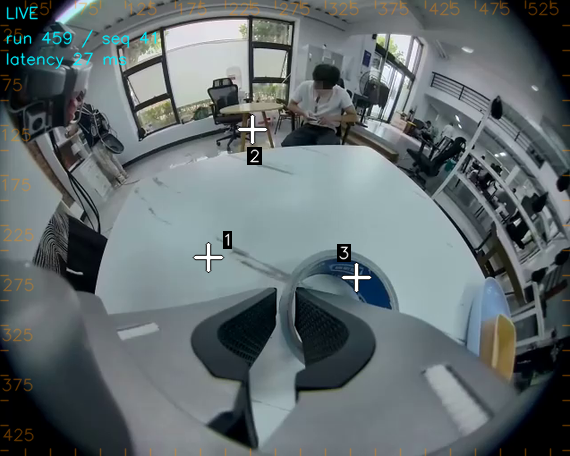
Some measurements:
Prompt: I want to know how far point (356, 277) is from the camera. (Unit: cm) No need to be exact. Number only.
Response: 12

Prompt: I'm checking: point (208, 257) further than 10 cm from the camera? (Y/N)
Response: Y

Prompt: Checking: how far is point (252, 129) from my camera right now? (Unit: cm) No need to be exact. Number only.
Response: 234

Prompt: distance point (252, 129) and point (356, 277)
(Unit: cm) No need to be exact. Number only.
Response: 312

